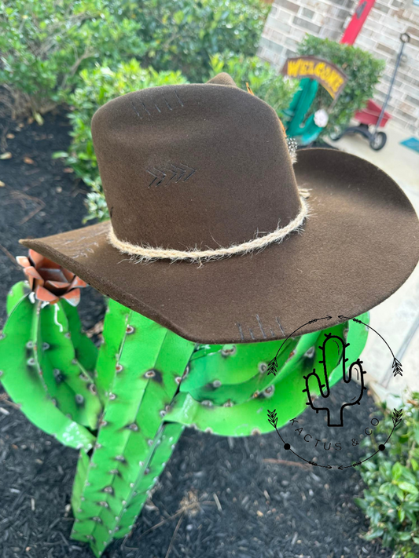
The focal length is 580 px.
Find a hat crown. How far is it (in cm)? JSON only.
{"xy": [194, 165], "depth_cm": 49.2}
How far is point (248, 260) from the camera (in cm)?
50.6
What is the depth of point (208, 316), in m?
0.464
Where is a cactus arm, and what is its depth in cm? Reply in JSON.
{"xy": [275, 399], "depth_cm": 60.2}
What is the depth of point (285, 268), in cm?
50.1
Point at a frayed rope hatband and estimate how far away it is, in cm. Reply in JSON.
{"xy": [210, 253], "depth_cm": 50.5}
